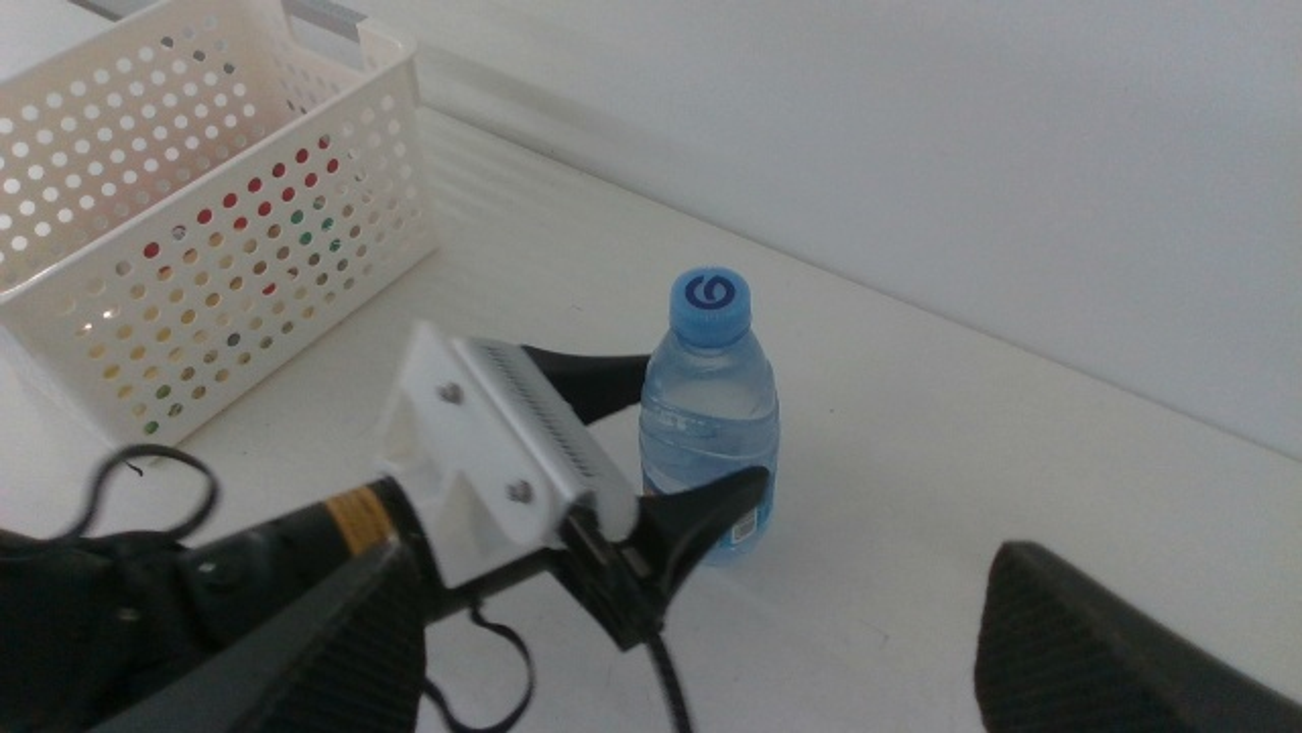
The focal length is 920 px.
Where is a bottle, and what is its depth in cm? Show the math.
Position in the image: (706, 418)
Endpoints: (641, 415), (778, 415)
Apparent size = 778 - 641 = 137 px
Real size ~ 5.8 cm
Depth = focal length * real size / apparent size = 920 * 5.8 / 137 = 38.9 cm
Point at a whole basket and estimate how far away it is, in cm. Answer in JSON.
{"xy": [214, 206], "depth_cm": 46.0}
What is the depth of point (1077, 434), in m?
0.507
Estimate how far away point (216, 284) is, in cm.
48.9
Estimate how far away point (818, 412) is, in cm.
52.5
